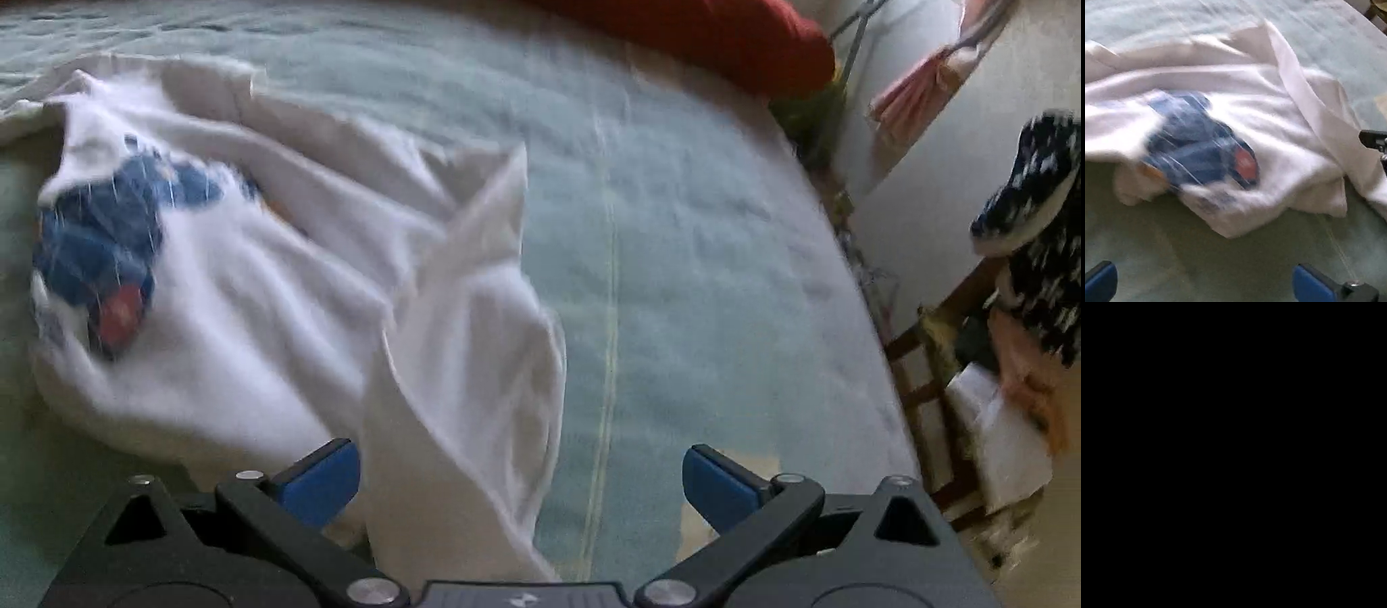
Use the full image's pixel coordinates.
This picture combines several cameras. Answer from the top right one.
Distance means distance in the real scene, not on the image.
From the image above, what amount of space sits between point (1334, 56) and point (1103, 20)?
0.371m

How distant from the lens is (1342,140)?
1.122 feet

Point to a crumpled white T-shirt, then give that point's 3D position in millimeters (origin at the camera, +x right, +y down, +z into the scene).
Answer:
[1091,114], at (-131, -37, 268)

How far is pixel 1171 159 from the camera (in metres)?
0.243

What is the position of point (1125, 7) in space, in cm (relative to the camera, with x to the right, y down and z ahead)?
(-16.8, -23.4, 44.6)

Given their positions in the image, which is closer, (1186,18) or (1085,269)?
(1085,269)

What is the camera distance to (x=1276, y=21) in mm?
517

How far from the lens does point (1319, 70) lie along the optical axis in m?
0.468

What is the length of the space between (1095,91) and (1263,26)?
0.761ft

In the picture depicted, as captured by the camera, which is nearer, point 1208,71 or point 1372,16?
point 1208,71

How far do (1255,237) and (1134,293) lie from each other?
125mm

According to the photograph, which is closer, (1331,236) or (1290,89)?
(1331,236)

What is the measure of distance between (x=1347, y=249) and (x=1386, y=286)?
0.068 metres

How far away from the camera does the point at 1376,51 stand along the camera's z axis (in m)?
0.563

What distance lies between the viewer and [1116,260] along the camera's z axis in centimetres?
25.1

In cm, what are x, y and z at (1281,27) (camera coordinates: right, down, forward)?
(8.0, -21.3, 51.1)

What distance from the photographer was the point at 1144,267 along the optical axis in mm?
254

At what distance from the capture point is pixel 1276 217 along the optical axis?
287 millimetres
